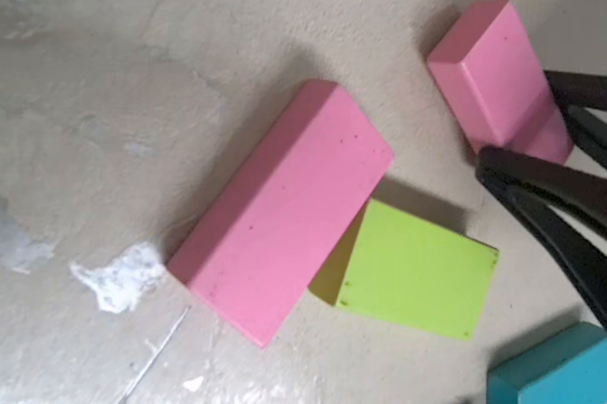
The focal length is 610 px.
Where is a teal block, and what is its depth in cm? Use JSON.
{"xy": [549, 385], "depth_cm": 21.7}
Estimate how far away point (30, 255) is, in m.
0.128
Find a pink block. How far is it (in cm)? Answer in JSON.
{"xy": [248, 260], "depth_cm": 14.1}
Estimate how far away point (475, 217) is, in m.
0.203
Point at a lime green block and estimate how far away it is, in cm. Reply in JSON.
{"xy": [404, 272], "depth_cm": 16.9}
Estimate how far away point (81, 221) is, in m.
0.133
